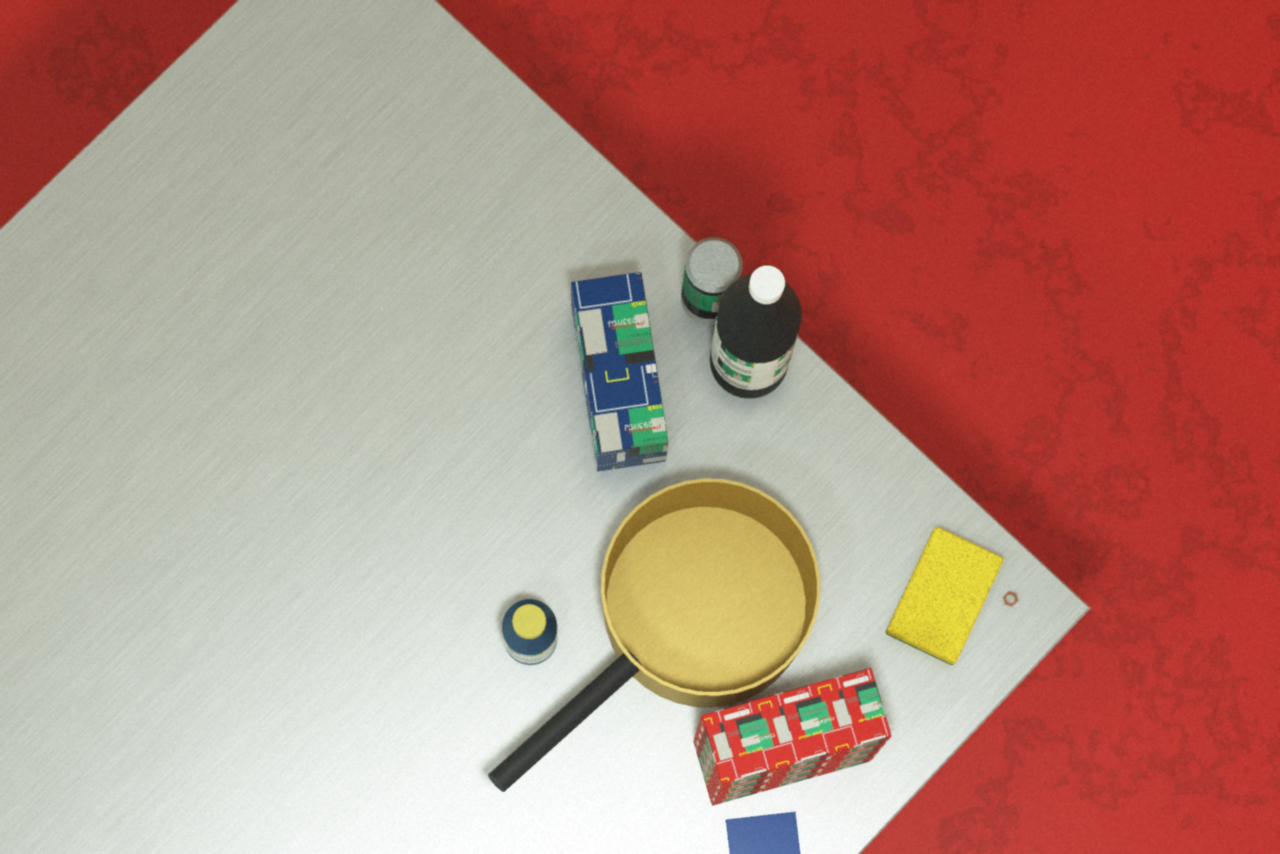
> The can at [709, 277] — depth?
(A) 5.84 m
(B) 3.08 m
B
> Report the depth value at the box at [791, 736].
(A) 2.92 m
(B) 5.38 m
A
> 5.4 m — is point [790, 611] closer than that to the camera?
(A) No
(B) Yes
B
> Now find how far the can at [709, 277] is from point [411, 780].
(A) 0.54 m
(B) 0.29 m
A
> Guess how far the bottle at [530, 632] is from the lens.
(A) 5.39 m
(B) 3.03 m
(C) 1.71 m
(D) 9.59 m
B
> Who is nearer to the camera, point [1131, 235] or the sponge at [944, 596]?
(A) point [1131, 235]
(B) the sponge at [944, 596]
B
